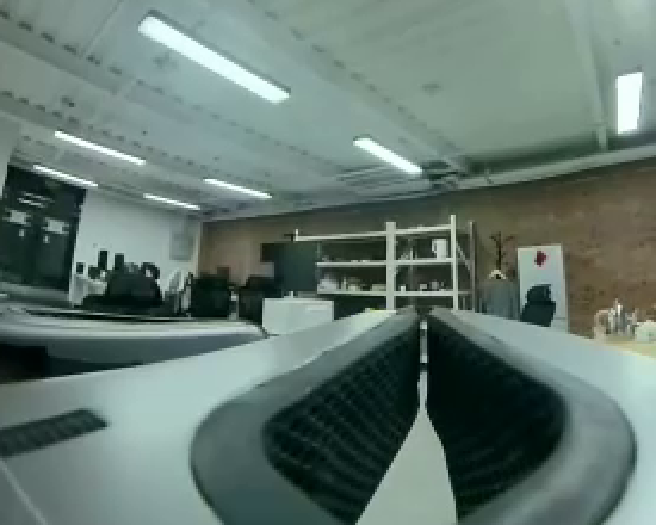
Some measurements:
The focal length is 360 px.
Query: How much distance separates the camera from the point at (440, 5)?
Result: 1.79 meters from the camera.
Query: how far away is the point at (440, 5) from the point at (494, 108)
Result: Close to 1.64 meters.
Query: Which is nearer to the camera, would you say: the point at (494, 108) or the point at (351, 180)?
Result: That would be the point at (494, 108).
